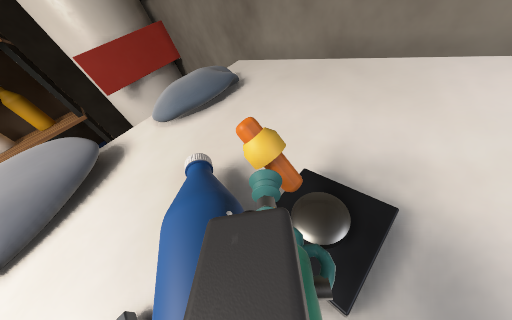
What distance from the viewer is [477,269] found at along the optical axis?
0.138m

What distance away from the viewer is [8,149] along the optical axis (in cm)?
111.6

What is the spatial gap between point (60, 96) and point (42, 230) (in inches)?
47.20

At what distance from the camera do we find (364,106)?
1.005 ft

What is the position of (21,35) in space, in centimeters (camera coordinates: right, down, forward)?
(-162.2, -86.1, 124.4)

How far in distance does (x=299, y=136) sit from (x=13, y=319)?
448 millimetres

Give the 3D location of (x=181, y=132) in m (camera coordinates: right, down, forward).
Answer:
(-0.180, -0.067, 0.436)

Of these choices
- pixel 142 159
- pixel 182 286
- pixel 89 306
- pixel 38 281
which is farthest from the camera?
pixel 142 159

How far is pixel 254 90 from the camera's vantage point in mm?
481

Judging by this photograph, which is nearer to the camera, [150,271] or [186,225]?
[186,225]

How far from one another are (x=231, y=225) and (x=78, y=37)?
135.8 centimetres

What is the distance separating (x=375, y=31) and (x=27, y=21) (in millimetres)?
2133

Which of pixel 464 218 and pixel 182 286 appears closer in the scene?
pixel 182 286

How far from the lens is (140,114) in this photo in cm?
119.6

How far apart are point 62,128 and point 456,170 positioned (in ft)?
5.586

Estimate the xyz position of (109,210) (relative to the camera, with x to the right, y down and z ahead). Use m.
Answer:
(-0.254, 0.088, 0.312)

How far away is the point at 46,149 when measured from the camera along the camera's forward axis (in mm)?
399

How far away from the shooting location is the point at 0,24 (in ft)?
3.860

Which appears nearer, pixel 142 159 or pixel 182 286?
pixel 182 286

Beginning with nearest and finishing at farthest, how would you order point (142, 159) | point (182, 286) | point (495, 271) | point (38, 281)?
1. point (182, 286)
2. point (495, 271)
3. point (38, 281)
4. point (142, 159)

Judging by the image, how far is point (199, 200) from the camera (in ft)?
0.524

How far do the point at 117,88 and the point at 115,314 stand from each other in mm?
1168

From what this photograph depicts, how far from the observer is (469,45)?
1.143 feet
